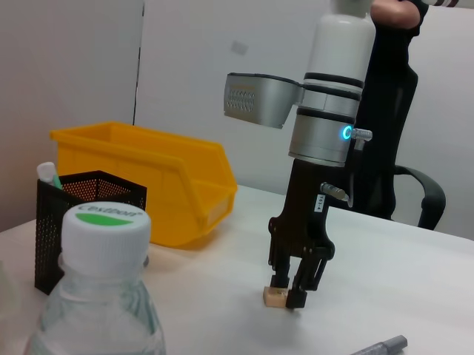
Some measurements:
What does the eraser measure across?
0.024 m
